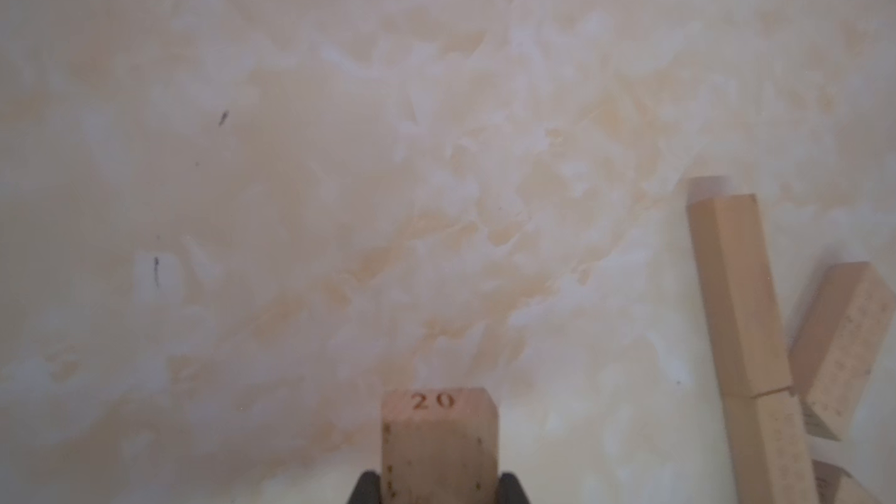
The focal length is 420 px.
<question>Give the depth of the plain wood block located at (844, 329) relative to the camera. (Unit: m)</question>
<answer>approx. 0.18 m</answer>
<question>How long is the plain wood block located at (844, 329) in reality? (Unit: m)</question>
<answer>approx. 0.08 m</answer>
